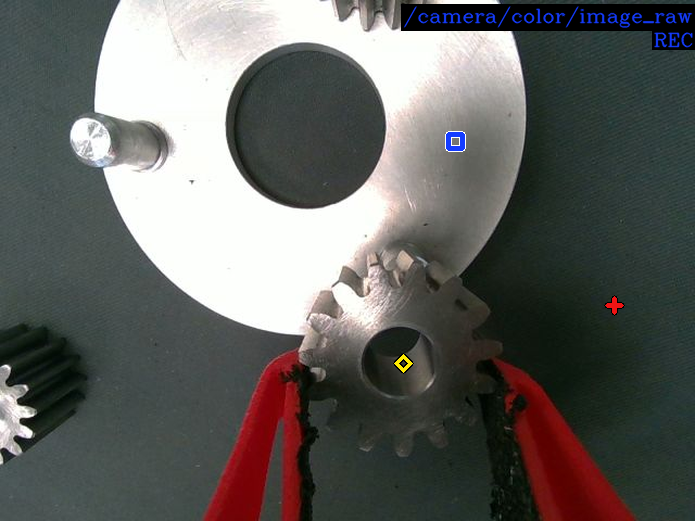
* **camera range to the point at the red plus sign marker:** 5.7 inches
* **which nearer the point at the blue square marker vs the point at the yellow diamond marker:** the point at the yellow diamond marker
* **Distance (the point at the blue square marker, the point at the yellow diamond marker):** 2.8 inches
